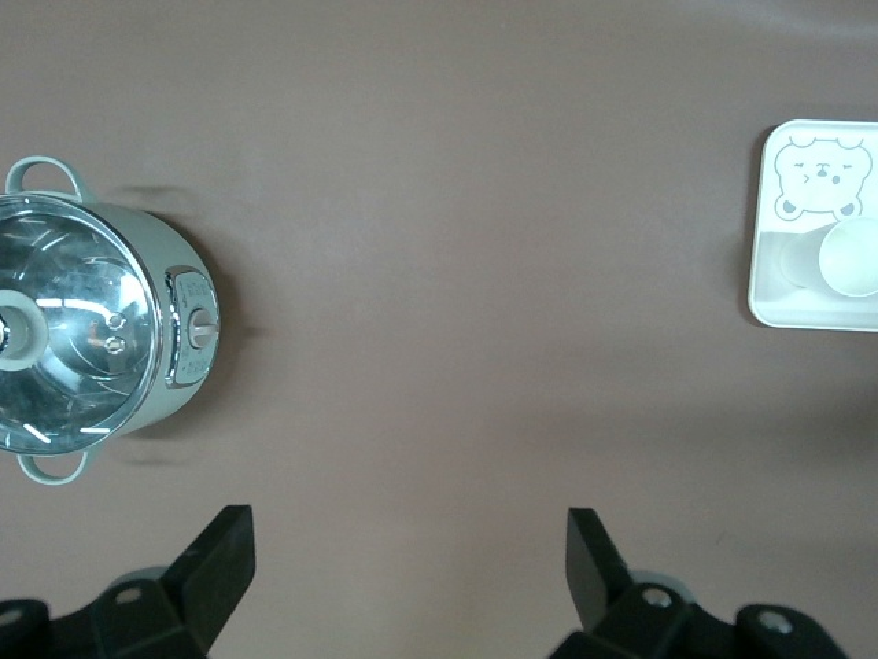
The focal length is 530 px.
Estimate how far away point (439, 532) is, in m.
0.628
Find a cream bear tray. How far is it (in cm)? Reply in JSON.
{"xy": [815, 239], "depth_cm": 51.9}
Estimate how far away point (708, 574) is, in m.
0.622
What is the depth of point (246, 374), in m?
0.617
